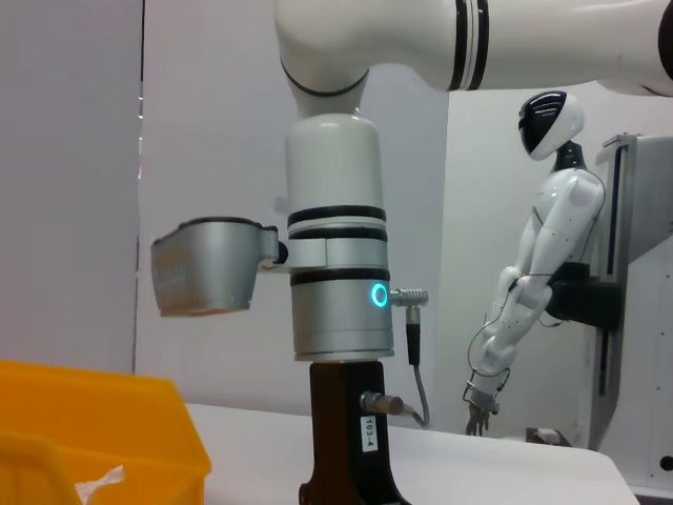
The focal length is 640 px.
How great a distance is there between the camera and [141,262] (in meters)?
0.880

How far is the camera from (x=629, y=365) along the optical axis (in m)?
1.888

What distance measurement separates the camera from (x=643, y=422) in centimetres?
189.3

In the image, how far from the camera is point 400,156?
2.683ft

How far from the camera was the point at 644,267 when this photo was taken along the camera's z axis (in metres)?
1.870

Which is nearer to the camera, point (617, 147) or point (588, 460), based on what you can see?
point (588, 460)

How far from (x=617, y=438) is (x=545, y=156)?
87.6 cm

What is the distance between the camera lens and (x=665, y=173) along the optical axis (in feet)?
6.051

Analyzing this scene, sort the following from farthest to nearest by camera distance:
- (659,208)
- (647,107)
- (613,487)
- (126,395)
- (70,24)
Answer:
1. (647,107)
2. (659,208)
3. (70,24)
4. (613,487)
5. (126,395)

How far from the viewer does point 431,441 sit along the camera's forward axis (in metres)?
0.731

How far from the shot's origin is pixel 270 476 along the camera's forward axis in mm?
612

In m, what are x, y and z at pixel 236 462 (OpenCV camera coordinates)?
(-0.094, 0.208, 0.645)

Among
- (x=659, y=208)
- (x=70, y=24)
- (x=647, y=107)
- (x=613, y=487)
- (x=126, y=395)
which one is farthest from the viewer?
(x=647, y=107)

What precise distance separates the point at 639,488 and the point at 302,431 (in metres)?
1.578

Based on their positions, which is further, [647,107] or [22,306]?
[647,107]

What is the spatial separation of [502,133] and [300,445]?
6.670ft

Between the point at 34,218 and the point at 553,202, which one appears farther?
the point at 553,202

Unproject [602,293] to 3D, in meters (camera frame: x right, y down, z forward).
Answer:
(0.796, 0.110, 1.889)

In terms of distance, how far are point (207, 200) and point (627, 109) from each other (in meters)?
2.059

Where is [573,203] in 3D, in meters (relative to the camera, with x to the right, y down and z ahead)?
(0.686, -0.146, 1.815)

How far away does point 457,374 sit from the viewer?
100.58 inches

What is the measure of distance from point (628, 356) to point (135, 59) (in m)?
1.622

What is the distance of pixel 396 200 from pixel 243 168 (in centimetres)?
20.9
